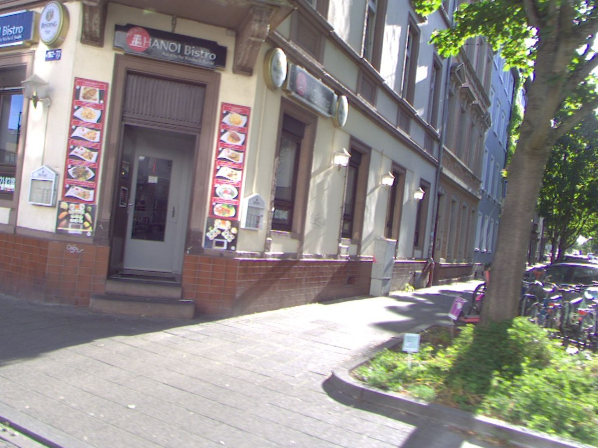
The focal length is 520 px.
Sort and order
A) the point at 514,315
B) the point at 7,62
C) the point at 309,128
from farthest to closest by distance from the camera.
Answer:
the point at 309,128
the point at 7,62
the point at 514,315

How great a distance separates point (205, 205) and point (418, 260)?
37.1ft

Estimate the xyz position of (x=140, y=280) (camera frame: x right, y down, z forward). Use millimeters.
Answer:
(-2387, 825, 7616)

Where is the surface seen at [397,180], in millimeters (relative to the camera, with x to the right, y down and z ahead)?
(2793, -1190, 14935)

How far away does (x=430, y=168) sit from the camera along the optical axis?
58.3 feet

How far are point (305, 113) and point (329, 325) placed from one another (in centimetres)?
361

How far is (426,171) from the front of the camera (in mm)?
17330

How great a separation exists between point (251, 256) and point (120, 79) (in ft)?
10.3

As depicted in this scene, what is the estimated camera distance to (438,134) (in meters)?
18.0

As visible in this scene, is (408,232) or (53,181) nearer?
(53,181)

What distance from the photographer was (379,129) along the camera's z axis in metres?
12.8

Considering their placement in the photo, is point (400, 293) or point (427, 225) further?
point (427, 225)

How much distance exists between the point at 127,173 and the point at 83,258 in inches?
80.9

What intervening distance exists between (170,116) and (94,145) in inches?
45.4

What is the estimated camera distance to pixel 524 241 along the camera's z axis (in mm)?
6329

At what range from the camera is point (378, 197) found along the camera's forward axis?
1322 cm

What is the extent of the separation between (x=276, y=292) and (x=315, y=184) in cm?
234

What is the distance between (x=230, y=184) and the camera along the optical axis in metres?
7.64

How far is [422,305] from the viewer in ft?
41.5

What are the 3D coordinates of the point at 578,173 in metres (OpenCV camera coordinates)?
(14.32, -2.49, 27.63)

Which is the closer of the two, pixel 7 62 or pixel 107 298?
pixel 107 298

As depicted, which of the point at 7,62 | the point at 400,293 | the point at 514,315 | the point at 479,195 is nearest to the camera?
the point at 514,315

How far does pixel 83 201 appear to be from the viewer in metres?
6.97
